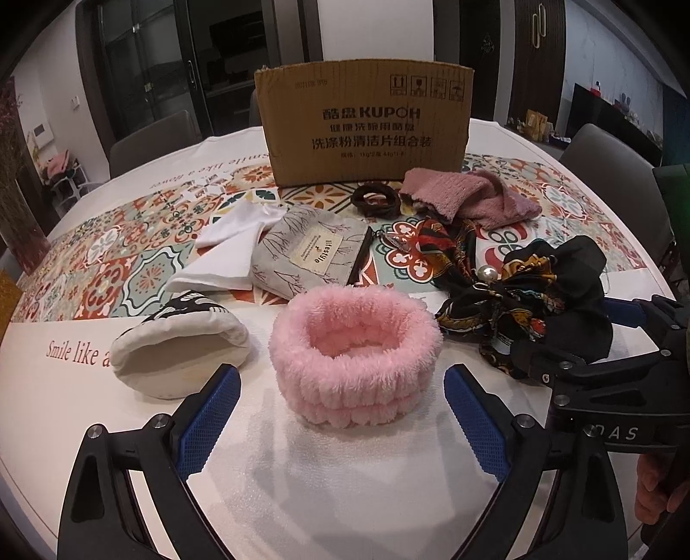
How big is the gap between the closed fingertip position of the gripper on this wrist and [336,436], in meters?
0.04

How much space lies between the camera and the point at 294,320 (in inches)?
4.81

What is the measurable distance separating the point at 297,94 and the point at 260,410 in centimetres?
28.0

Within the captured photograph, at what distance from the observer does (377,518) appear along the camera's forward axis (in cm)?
9.9

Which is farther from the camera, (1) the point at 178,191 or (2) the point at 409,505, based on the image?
(1) the point at 178,191

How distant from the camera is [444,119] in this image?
0.23m

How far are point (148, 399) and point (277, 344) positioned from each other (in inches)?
5.07

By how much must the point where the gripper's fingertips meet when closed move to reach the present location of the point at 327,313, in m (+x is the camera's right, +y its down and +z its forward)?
(-0.007, -0.025, -0.002)

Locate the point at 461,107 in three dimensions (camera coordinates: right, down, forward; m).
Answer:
(0.129, -0.201, 0.215)

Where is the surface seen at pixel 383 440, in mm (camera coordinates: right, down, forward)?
(22, 81, 128)

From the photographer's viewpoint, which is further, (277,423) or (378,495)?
(277,423)

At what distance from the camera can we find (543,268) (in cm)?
14.8

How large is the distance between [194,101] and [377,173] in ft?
5.24

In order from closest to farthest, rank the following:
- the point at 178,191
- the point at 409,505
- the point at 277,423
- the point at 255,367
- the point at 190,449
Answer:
the point at 190,449 < the point at 409,505 < the point at 277,423 < the point at 255,367 < the point at 178,191

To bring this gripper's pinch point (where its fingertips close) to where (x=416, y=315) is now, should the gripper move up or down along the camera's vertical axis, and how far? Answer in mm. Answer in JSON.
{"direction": "up", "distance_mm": 24}

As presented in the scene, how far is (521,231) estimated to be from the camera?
0.762 ft

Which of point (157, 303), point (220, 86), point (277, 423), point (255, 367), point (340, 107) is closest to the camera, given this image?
point (277, 423)

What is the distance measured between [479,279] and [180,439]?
201 millimetres

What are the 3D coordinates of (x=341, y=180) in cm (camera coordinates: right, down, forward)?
(-0.1, -13.6, 30.0)

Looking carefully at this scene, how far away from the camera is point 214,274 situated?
0.624 feet

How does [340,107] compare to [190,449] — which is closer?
[190,449]

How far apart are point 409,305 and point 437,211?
13.8 centimetres

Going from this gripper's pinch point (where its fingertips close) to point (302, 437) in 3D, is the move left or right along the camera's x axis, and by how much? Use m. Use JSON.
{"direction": "left", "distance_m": 0.022}

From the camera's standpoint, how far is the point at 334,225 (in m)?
0.23

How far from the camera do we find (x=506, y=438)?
0.06m

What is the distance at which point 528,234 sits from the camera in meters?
0.23

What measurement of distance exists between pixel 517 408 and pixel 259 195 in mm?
337
